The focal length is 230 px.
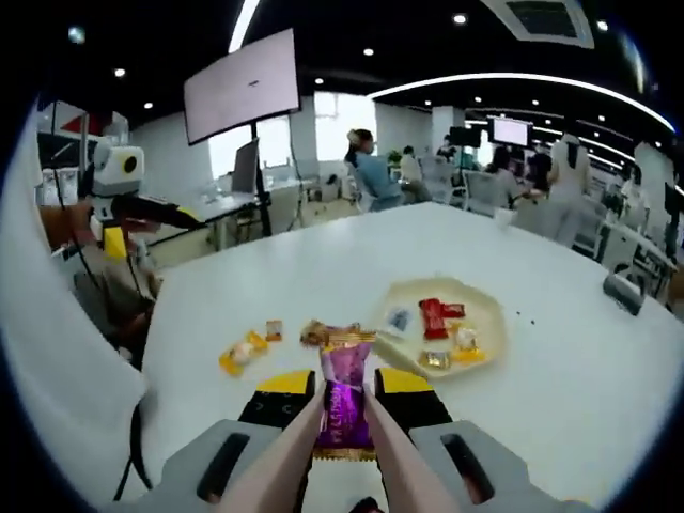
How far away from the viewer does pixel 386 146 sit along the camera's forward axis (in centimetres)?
514.1

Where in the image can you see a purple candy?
[343, 398]

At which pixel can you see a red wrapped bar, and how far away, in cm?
(436, 314), 31.1 cm

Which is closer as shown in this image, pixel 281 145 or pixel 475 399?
pixel 475 399

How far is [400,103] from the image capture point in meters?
4.78

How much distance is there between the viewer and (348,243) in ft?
2.06

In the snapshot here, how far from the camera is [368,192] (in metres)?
1.92

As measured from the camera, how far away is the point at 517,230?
0.69 meters

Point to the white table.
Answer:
[599,353]

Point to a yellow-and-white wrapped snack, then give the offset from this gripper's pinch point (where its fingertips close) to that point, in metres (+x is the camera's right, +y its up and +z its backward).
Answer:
(242, 351), offset (-0.150, -0.061, -0.138)

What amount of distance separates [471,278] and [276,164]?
4773 millimetres

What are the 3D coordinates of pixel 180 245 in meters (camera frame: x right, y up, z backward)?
(-2.913, 0.338, -3.205)

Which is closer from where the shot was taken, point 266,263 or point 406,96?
point 266,263

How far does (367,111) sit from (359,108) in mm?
220

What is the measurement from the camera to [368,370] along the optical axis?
257 millimetres

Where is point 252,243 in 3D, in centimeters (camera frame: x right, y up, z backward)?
(-29.7, 6.8, -68.1)

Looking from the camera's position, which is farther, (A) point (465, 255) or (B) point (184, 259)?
(B) point (184, 259)

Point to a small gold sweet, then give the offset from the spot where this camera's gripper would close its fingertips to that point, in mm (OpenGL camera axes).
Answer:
[274, 330], offset (-119, -44, -191)

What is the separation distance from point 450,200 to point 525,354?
220.4 cm

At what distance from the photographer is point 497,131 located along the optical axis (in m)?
1.85

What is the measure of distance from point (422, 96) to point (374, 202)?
4.78 meters

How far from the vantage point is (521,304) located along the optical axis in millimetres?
328
